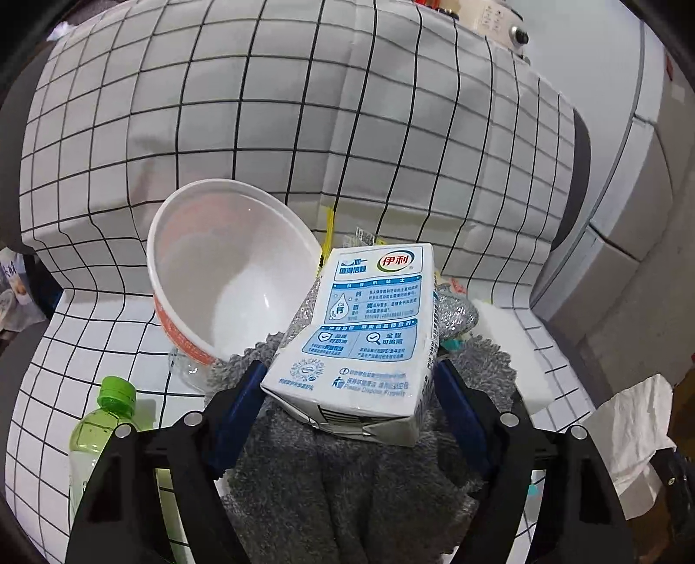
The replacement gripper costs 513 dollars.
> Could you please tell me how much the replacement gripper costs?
513 dollars.
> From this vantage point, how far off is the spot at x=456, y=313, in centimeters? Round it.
around 16 cm
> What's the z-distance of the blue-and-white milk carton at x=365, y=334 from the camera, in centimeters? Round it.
around 12 cm
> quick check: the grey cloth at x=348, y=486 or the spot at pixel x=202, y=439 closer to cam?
the spot at pixel x=202, y=439
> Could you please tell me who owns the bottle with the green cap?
Sorry, the photo can't show that.
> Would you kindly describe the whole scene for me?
A gripper's dark jaws are around a printed carton, with a dark grey fluffy cloth beneath it. Nearby are a tipped white tub and a bottle with a green cap, all in front of white material with a black grid pattern. A crumpled white tissue or paper is visible on the right.
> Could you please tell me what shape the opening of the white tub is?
The opening of the white tub is round.
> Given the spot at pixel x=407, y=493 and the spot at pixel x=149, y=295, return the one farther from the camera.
the spot at pixel x=149, y=295
